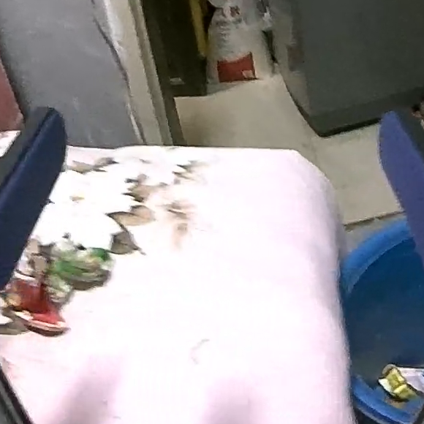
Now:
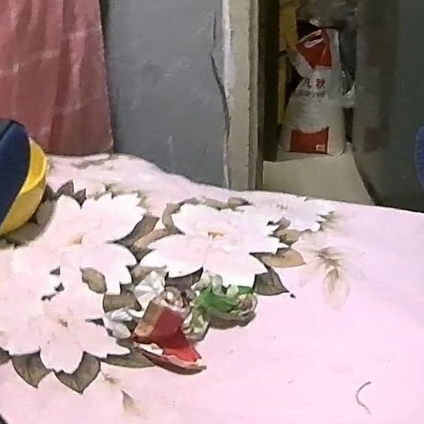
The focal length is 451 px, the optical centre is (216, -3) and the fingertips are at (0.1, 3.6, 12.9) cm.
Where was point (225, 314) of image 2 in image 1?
[79, 277]
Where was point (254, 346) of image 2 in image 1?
[109, 305]
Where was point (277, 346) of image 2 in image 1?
[128, 303]
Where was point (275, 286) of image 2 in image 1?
[129, 244]
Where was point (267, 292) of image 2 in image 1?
[122, 251]
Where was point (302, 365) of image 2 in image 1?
[149, 322]
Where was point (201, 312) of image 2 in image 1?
[60, 277]
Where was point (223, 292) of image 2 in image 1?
[73, 256]
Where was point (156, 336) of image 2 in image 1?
[25, 304]
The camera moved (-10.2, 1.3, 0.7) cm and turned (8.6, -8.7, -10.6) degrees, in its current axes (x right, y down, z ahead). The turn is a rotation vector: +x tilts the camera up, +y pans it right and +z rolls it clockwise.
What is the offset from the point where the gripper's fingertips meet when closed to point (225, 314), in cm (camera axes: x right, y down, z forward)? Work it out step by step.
Same point in image 1: (79, 277)
Lens distortion: too large to triangulate
Depth ≈ 24.1 cm
Right of the camera ≈ 0.6 cm
Down from the camera ≈ 20.7 cm
From the fingertips = (right, down, depth) - fingertips = (0.6, 20.7, 24.1) - (0.1, 3.6, 12.9) = (0.5, 17.1, 11.2) cm
Between the fingers? no
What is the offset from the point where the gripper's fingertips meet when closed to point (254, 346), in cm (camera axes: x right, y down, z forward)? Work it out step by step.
Same point in image 1: (109, 305)
Lens distortion: too large to triangulate
Depth ≈ 22.0 cm
Right of the camera ≈ 2.4 cm
Down from the camera ≈ 22.0 cm
From the fingertips = (right, down, depth) - fingertips = (2.4, 22.0, 22.0) - (0.1, 3.6, 12.9) = (2.3, 18.4, 9.1) cm
Between the fingers? no
